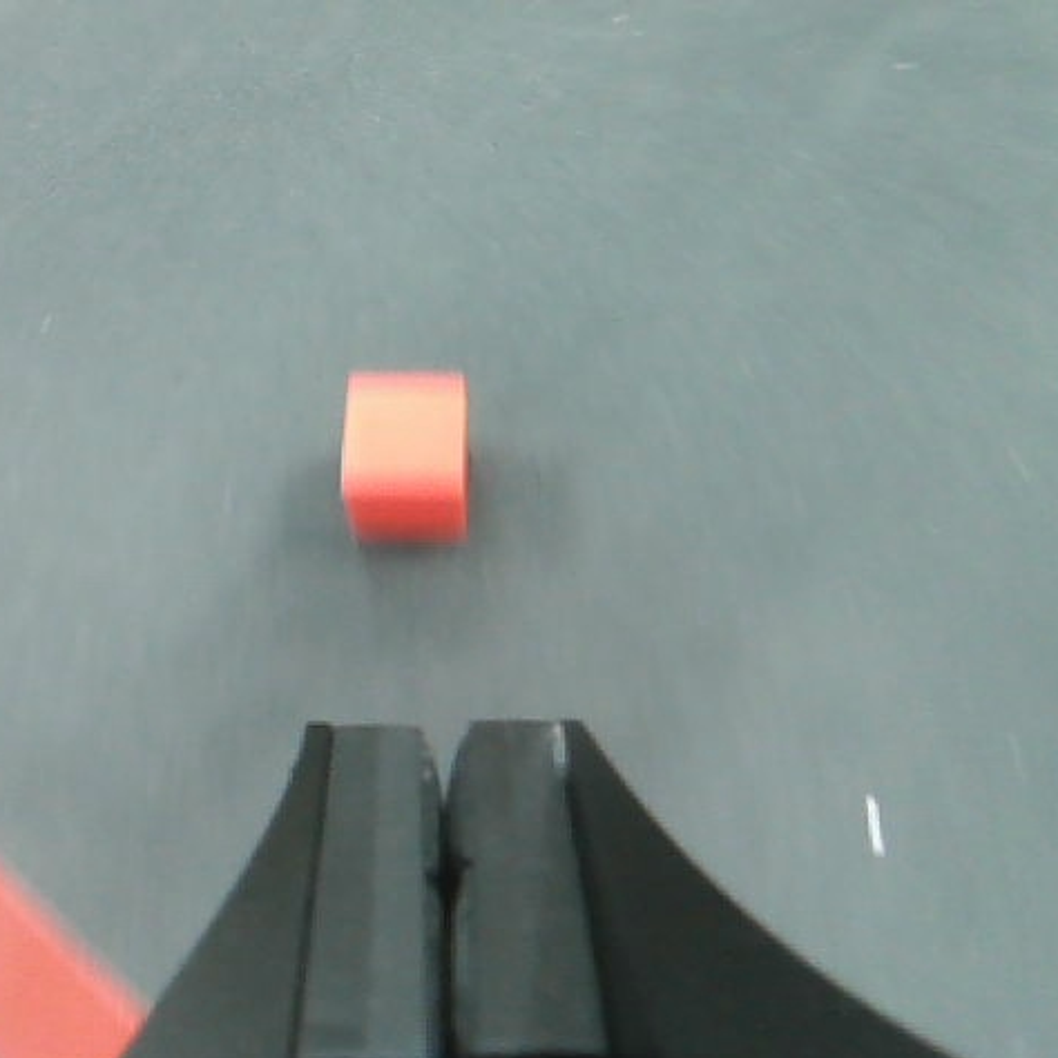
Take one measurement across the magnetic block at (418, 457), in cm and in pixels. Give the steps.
Physical span ≈ 3.5 cm
Endpoints: (342, 457), (467, 457)
Span in the image = 467 − 342 = 125 px
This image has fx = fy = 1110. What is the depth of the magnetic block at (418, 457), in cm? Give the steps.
Depth = focal length × physical span / span in the image = 1110 × 3.5 / 125 = 31.1 cm
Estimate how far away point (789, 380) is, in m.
0.357
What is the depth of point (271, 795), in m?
0.302
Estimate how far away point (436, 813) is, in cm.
10.0
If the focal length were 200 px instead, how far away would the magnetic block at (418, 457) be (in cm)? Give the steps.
Depth = focal length × physical span / span in the image = 200 × 3.5 / 125 = 5.6 cm
